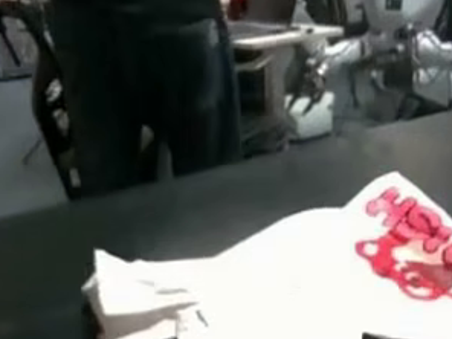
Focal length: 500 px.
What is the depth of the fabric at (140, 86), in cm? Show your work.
Physical size ≈ 35.6 cm
Edge pixels: (68, 99), (232, 70)
Size in the image = √((232 − 68)² + (99 − 70)²) = 167 px
Distance = focal length × physical size / size in the image = 500 × 35.6 / 167 = 106.6 cm
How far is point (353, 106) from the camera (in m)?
3.612
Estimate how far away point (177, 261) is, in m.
0.392
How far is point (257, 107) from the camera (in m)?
1.724
